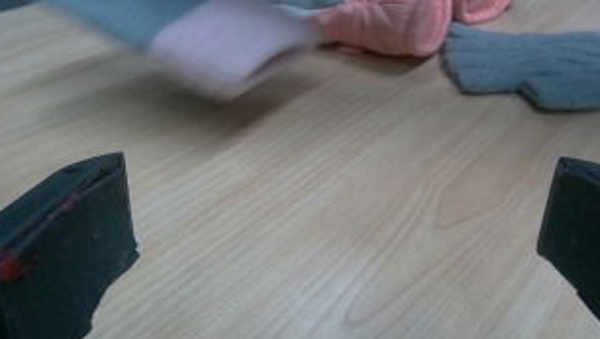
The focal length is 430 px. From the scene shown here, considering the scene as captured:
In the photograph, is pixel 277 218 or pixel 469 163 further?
pixel 469 163

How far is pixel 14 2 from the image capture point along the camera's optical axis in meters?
1.365

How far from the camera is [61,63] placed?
31.8cm

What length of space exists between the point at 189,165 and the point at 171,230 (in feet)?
0.144

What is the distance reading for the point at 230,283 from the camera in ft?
0.516

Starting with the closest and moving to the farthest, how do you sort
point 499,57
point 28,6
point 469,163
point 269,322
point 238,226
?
point 269,322
point 238,226
point 469,163
point 499,57
point 28,6

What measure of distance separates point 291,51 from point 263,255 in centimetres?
11.2

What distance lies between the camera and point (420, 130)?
0.232 m

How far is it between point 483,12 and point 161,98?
0.267 meters

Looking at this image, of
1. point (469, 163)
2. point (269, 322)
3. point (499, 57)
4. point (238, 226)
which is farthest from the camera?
point (499, 57)

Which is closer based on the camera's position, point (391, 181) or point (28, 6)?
point (391, 181)

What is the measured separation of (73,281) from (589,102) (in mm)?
266

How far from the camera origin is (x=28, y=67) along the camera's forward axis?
1.029 feet

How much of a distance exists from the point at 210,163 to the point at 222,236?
0.050 meters

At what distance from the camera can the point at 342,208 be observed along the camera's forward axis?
18.6 cm

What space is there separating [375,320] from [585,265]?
7.7 cm

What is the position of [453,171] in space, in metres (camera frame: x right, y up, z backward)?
(0.073, -0.001, -0.203)

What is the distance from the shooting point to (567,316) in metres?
0.143

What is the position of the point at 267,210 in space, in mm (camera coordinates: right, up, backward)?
(-14, -18, -187)

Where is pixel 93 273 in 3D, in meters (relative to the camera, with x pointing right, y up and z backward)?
(-0.038, -0.019, -0.077)

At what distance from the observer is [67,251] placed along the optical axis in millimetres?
69

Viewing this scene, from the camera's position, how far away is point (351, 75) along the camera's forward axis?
0.284 metres

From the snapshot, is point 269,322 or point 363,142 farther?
point 363,142
